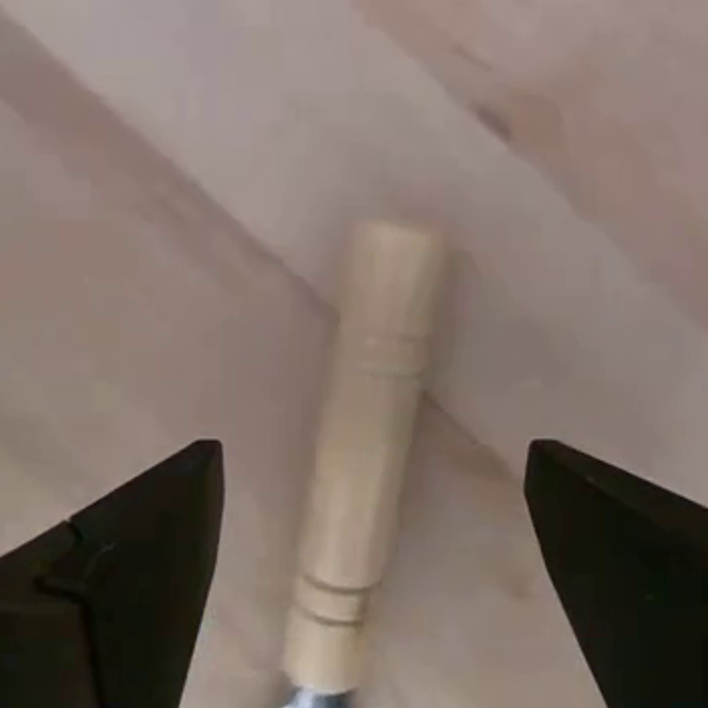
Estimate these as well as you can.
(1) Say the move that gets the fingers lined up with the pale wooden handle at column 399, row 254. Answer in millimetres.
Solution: Right: 3 mm and up: 34 mm
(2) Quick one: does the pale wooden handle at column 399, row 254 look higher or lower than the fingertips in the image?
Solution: Higher
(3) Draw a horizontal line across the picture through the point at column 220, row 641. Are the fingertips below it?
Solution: No
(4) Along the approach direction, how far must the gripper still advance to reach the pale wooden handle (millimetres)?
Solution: About 17 mm
